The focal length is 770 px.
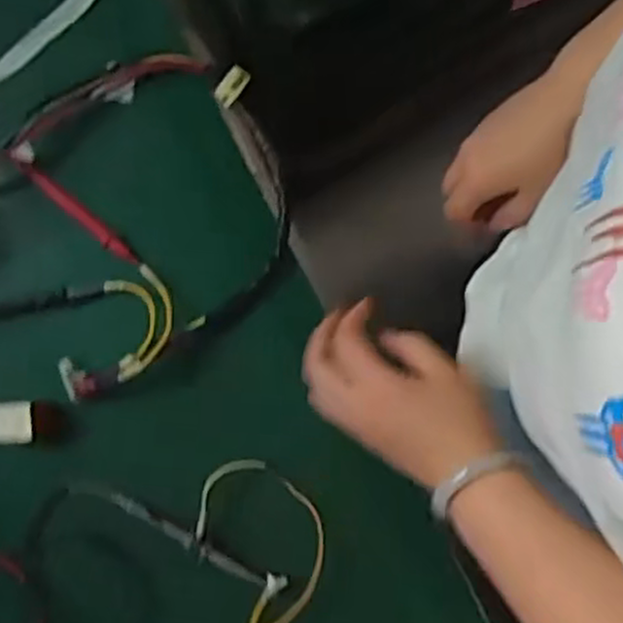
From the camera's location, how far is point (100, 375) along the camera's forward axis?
556mm

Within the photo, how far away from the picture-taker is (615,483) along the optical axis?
267 mm

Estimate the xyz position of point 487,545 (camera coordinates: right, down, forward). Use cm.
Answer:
(9.7, 12.9, 43.5)

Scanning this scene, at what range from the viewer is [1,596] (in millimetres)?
579

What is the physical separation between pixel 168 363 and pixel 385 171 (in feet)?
3.188

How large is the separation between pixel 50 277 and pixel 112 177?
8.9cm

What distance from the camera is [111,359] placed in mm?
575

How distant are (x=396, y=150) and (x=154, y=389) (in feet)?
3.165

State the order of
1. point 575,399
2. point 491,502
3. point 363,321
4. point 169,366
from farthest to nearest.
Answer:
1. point 169,366
2. point 363,321
3. point 491,502
4. point 575,399

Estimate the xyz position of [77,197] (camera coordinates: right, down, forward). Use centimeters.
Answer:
(-17.8, -8.6, 58.0)

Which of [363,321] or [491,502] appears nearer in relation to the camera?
[491,502]

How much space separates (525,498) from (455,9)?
0.618m

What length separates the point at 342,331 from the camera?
49.5 centimetres

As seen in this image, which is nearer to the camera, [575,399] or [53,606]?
[575,399]

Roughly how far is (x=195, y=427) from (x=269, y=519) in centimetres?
8.8

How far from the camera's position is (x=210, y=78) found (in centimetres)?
59.2

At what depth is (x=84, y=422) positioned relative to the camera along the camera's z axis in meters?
0.568

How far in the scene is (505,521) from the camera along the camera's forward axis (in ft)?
1.409

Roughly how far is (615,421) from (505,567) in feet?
0.641

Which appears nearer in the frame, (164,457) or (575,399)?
(575,399)

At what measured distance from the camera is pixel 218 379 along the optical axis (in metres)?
0.576

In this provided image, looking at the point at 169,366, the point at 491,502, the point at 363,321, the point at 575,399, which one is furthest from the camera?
the point at 169,366

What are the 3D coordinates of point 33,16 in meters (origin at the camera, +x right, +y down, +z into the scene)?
(-0.225, -0.239, 0.612)
